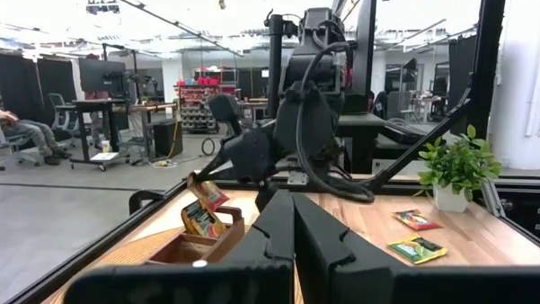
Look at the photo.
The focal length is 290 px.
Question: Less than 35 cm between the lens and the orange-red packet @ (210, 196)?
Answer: No

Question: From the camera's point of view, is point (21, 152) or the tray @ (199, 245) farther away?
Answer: That's point (21, 152).

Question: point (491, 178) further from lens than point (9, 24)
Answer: No

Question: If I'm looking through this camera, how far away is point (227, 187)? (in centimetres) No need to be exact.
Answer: Point (227, 187) sits about 76 cm away.

